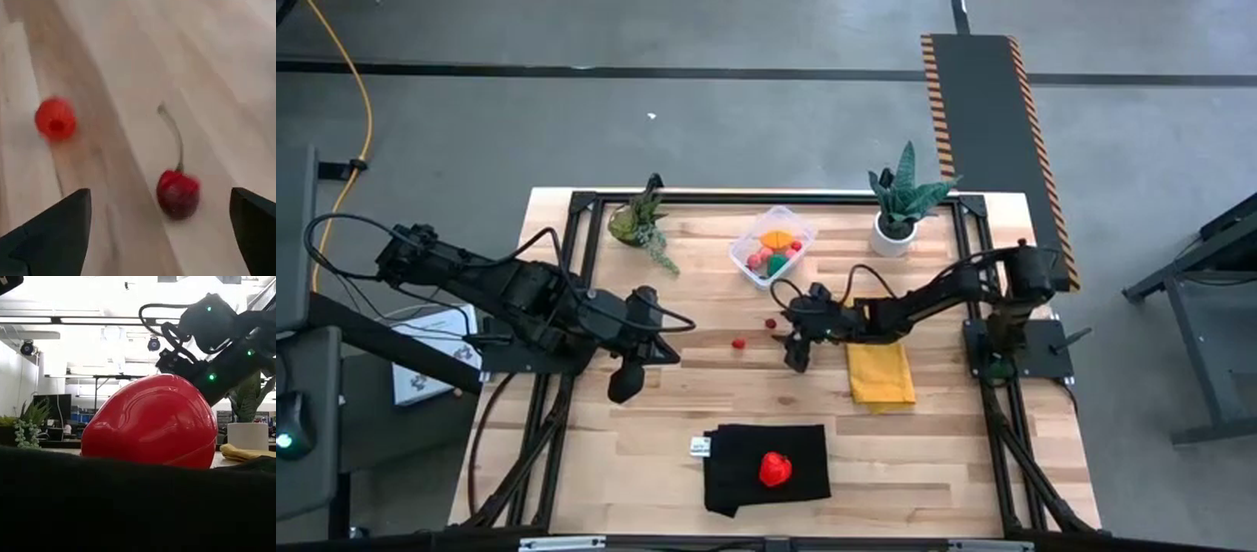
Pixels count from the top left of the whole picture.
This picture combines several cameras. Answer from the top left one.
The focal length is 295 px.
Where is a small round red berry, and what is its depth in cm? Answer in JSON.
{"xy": [56, 120], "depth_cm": 16.0}
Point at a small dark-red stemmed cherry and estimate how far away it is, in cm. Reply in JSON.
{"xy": [178, 194], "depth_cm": 13.6}
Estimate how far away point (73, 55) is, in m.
0.214
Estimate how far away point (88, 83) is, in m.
0.197
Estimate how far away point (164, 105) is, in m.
0.183
